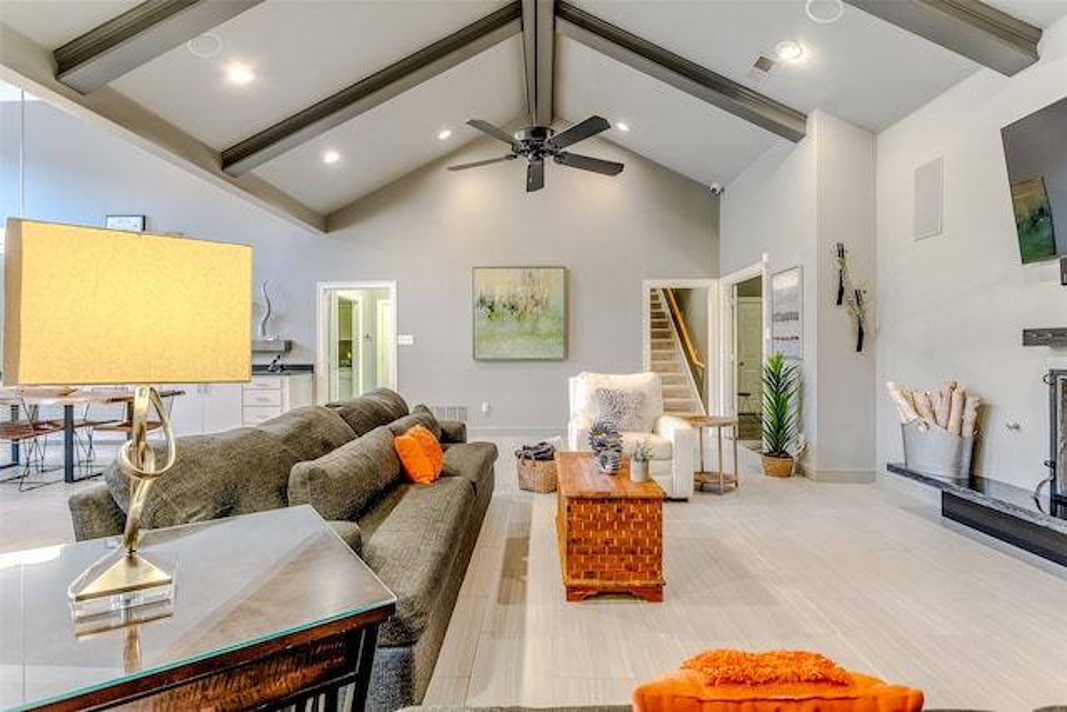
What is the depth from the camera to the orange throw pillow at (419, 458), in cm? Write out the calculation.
Edges: (409, 427), (432, 482)
Real size parallel to the image plane ≈ 32.9 cm
Apparent size = √((432 - 409)² + (482 - 427)²) = 60 px
Focal length ≈ 540 px
Distance from the camera = focal length · real size / apparent size = 540 · 32.9 / 60 = 296.1 cm
